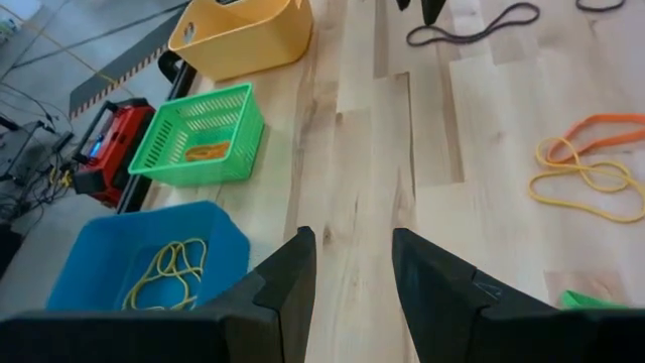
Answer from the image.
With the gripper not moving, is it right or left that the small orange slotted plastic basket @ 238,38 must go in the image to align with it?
right
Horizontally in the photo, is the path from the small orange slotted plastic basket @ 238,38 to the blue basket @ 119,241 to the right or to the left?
left
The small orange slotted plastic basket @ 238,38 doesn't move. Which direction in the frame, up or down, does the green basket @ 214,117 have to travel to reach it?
up
